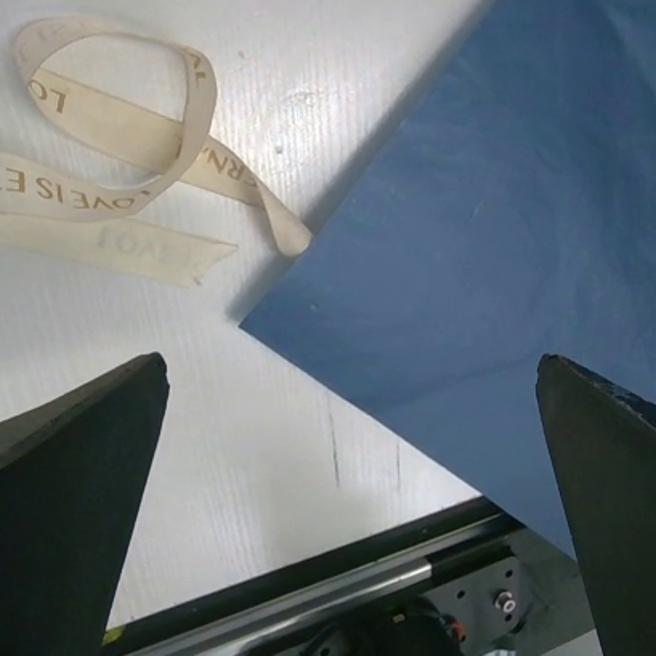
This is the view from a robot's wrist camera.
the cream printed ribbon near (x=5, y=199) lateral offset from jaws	left: 5.0 inches
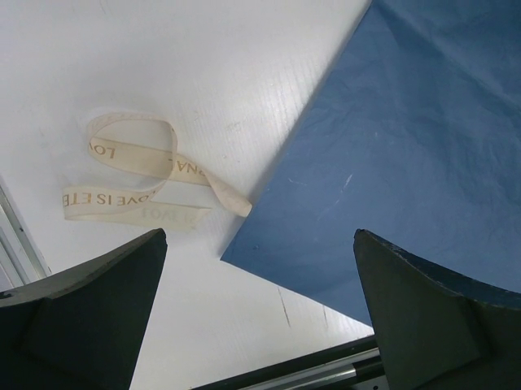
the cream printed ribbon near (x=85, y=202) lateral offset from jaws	left: 5.5 inches
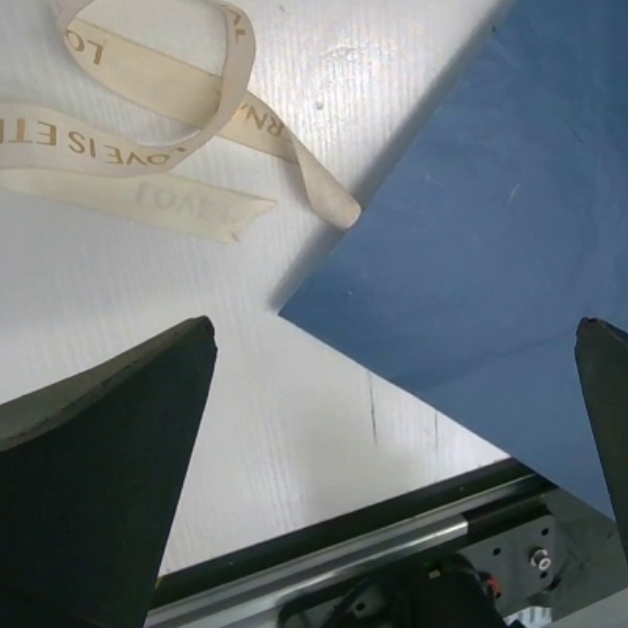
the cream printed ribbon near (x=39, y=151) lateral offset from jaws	left: 5.1 inches
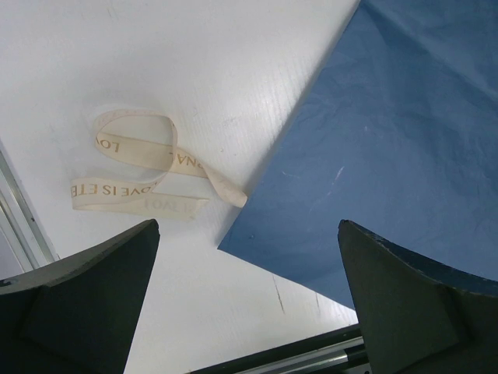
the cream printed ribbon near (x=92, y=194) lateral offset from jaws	left: 5.3 inches
